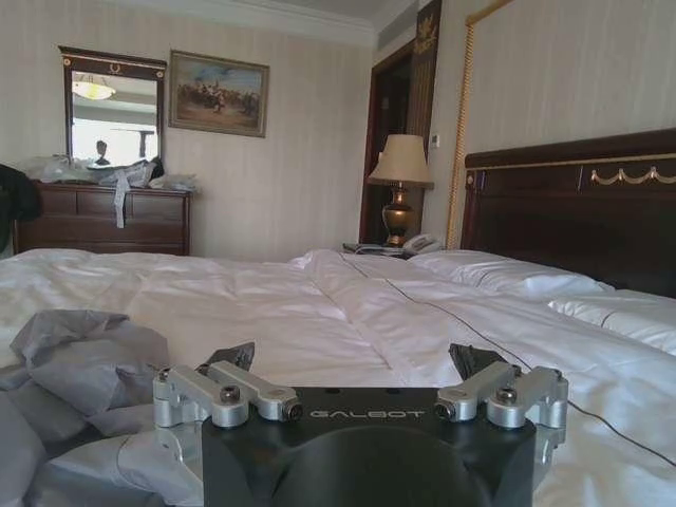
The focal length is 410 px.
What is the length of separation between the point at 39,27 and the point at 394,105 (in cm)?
292.2

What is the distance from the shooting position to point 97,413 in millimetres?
488

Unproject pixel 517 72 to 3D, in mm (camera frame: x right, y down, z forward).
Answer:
(921, -926, 2049)

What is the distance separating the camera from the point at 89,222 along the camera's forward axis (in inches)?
117.18

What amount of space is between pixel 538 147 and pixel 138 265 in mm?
1739

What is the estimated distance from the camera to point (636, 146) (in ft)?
4.61

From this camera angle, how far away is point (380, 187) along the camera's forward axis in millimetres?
3964

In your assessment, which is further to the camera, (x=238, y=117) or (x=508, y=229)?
(x=238, y=117)

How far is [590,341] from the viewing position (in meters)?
0.74

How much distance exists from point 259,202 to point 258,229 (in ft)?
0.83

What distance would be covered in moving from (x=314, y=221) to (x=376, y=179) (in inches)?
54.54

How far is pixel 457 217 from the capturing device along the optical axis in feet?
8.24

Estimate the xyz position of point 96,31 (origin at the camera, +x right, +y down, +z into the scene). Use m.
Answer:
(-1.859, -1.783, 3.222)

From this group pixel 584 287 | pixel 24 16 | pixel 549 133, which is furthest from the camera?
pixel 24 16

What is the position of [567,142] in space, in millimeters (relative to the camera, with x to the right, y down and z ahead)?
(959, -471, 1673)

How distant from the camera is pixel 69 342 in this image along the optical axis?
1.991 ft

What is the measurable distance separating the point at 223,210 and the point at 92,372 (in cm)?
334.2

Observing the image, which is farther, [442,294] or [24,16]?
[24,16]

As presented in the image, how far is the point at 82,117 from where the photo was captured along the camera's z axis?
323.4cm

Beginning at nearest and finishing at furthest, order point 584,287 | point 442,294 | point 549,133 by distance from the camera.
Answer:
point 442,294, point 584,287, point 549,133

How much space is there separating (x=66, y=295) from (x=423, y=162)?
6.921 ft

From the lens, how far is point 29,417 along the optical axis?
44.3cm

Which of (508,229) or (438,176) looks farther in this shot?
(438,176)
